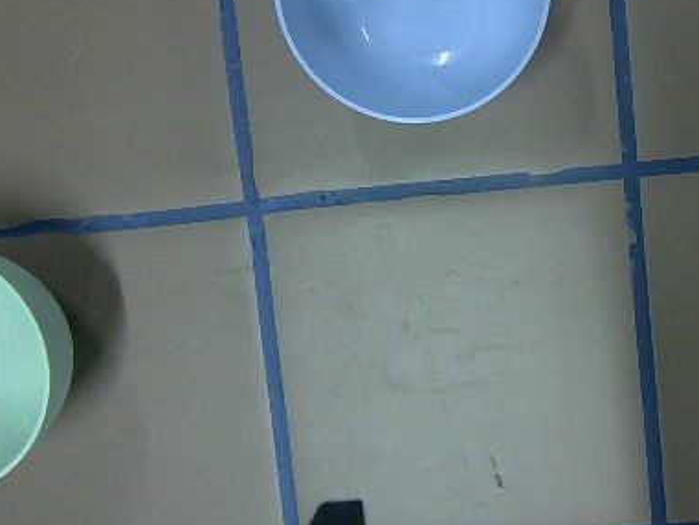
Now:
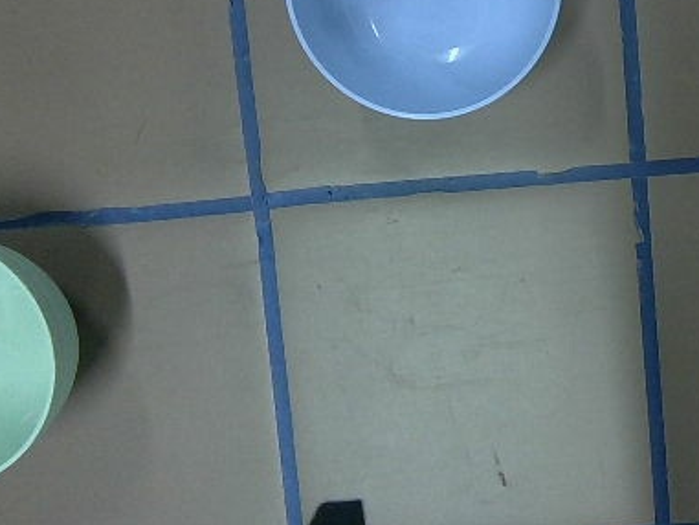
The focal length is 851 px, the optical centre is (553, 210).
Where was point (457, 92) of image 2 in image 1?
[448, 96]
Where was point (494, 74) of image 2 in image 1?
[484, 77]
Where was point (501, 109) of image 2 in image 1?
[493, 111]
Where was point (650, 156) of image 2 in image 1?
[641, 157]
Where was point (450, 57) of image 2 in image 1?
[440, 61]
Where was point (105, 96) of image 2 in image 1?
[97, 104]
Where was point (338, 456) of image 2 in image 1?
[334, 460]
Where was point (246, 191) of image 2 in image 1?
[239, 197]
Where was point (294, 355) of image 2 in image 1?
[289, 360]
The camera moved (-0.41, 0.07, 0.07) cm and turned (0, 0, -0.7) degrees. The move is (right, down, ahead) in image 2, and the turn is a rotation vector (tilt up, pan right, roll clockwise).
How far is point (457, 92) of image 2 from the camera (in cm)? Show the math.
Same point in image 1: (448, 96)
Lens distortion: small
Corrected for the turn = (448, 96) rotated by (0, 0, 0.7) degrees = (449, 95)
Shift in x = 449 - 457 = -8 px, too small to triangulate
Depth: about 48.9 cm
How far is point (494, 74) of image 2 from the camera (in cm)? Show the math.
Same point in image 1: (484, 77)
Lens distortion: small
Corrected for the turn = (484, 77) rotated by (0, 0, 0.7) degrees = (486, 76)
Shift in x = 486 - 494 = -8 px, too small to triangulate
Depth: about 48.4 cm
